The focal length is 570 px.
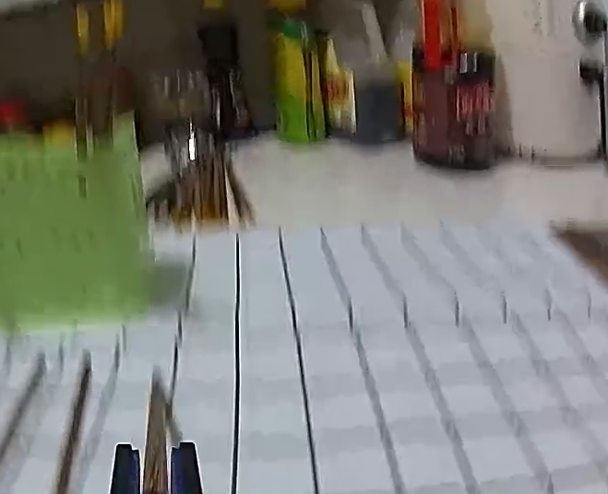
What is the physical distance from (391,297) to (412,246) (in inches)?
4.06

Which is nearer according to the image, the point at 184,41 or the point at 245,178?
the point at 245,178

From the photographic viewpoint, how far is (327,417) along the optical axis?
304 millimetres

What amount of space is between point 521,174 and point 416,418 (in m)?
0.518

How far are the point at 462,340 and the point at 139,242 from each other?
0.779 ft

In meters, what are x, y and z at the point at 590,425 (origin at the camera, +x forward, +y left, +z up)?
(0.293, -0.174, -0.094)

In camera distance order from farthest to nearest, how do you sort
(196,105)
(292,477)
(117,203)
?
1. (196,105)
2. (117,203)
3. (292,477)

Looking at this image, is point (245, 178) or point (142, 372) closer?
point (142, 372)

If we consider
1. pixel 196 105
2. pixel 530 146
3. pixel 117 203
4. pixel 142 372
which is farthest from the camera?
pixel 196 105

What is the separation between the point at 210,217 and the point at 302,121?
308 millimetres

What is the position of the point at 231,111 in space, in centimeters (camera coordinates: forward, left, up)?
(85.2, 10.4, 20.9)

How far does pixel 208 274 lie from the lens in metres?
0.468

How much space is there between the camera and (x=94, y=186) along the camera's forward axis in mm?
358

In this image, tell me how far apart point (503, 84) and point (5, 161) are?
636 mm

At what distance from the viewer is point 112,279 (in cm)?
38.8

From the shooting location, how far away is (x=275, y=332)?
381mm

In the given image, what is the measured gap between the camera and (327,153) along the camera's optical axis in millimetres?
805

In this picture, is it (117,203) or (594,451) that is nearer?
(594,451)

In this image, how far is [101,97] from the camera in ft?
1.055

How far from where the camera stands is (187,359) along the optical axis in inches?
13.94

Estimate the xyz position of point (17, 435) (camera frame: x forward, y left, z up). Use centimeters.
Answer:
(28.2, 16.1, -10.7)

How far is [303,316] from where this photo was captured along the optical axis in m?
0.399

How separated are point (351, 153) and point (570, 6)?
0.392 metres
